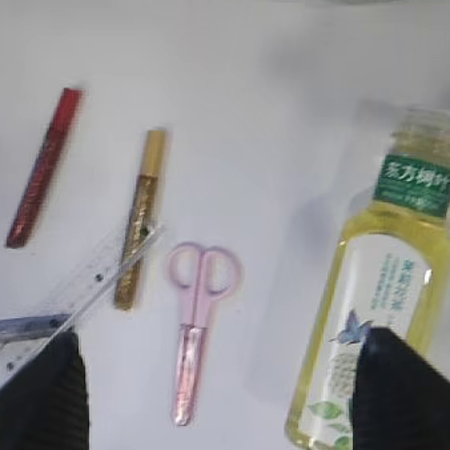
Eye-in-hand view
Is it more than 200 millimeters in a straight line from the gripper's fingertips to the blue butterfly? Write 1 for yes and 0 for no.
1
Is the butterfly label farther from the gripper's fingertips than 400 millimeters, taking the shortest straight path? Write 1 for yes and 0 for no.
0
